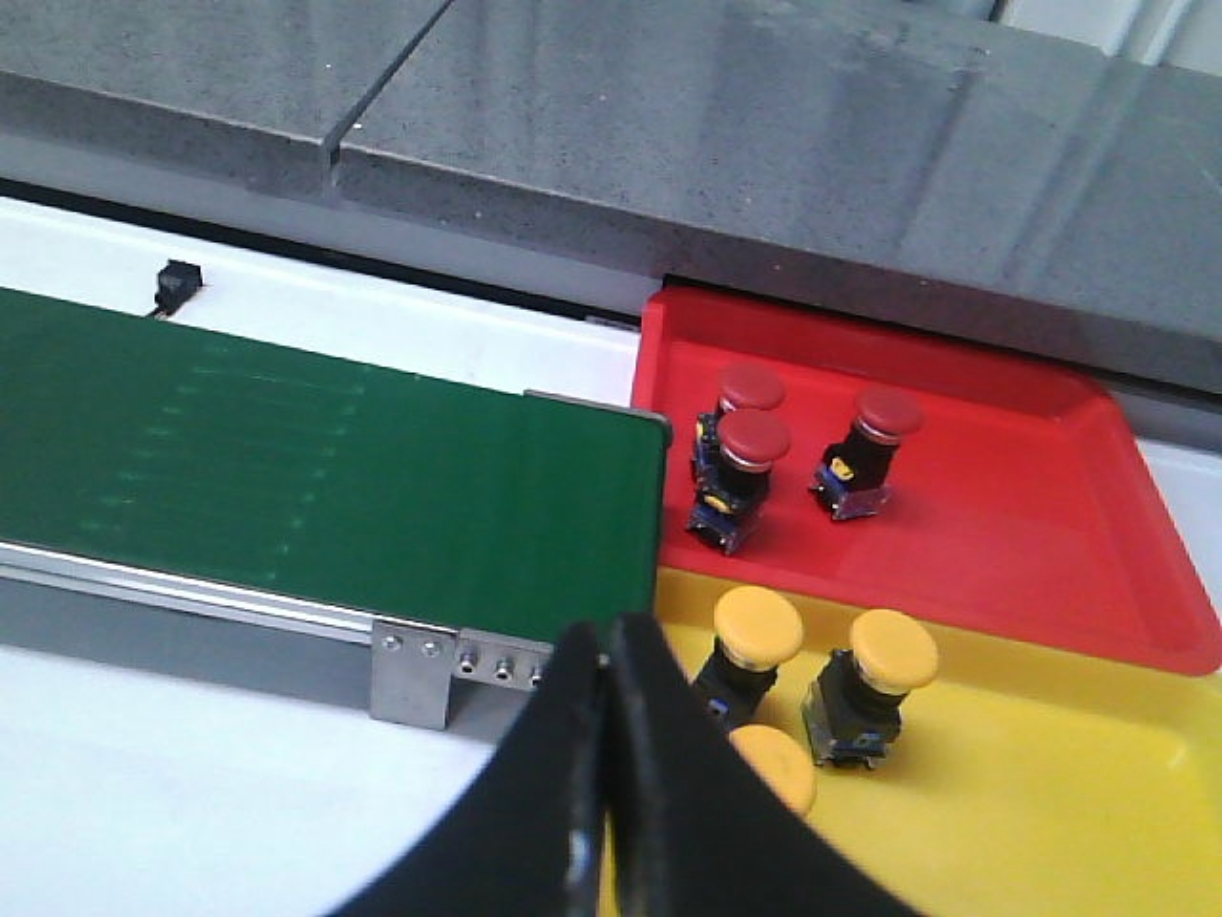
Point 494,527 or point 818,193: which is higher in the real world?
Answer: point 818,193
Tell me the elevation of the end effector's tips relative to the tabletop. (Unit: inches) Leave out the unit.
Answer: 11.0
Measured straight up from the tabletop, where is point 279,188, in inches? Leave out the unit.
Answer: 2.2
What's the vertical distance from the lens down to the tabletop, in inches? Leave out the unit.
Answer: 14.9
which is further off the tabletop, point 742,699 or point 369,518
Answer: point 369,518
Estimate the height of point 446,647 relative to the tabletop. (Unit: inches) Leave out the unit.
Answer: 2.4
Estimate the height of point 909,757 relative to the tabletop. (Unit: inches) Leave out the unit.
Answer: 0.0
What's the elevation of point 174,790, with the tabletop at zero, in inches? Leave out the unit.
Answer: 0.0
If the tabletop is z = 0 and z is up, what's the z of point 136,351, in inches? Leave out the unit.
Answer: 2.8
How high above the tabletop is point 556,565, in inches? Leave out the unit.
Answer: 2.7
